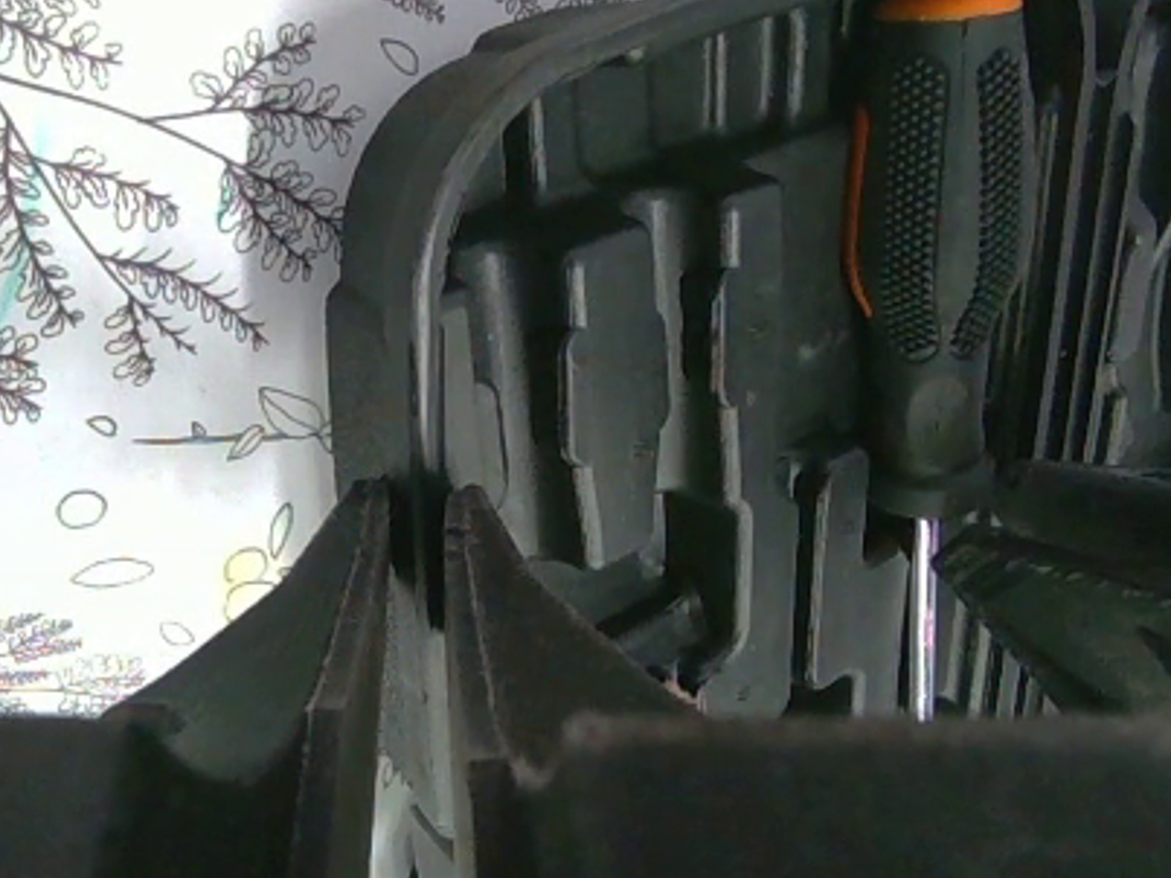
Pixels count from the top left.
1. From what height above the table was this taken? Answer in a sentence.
The camera is 13.7 centimeters above the table.
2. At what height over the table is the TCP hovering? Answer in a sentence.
The fingertips are 2.4 centimeters off the table.
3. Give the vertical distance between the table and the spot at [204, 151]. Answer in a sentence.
Measured up from the table, the spot at [204, 151] is at 0.0 centimeters.
